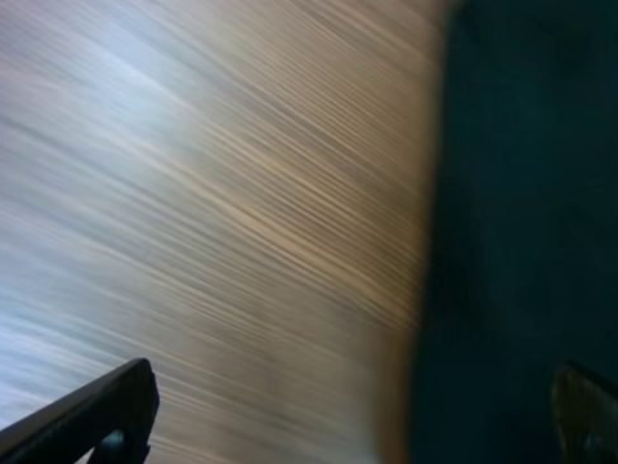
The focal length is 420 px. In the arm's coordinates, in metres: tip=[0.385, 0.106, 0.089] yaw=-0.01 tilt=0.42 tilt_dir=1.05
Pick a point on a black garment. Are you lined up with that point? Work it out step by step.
Black garment: at (598, 268)
Where the gripper would land: (308, 286)
Error right in the image ≈ 0.160 m
Error up in the image ≈ 0.004 m
Image right, in the arm's axes = (cos(yaw), sin(yaw)) = (cos(-0.01), sin(-0.01)) = (1.000, -0.010)
Image up, in the arm's axes = (-sin(yaw), cos(yaw)) = (0.010, 1.000)
Move = error right * image right + error up * image up = 0.160 * (1.000, -0.010) + 0.004 * (0.010, 1.000) = (0.160, 0.002) m
Goal = tip + move = (0.385, 0.106) + (0.160, 0.002) = (0.545, 0.108) m
Distance to move = sqrt(0.160^2 + 0.002^2) = 0.160 m
Lined up (within 0.02 m)? 0.160 >= 0.02, so no
